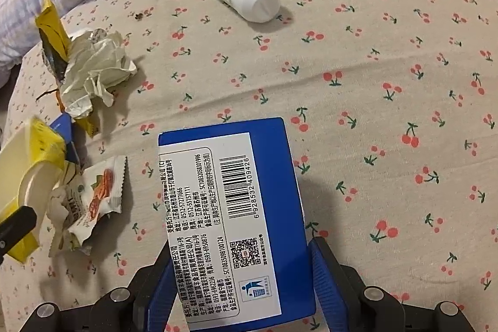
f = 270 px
(1) Which vertical line of a 3x3 composition grid lies closer to the floral cloth at 433,144: right or left?
Options: right | left
Solution: right
(2) Would the part of the floral cloth at 433,144 be in the half of this photo touching the neighbouring image if the neighbour went on the left?
Options: yes | no
Solution: no
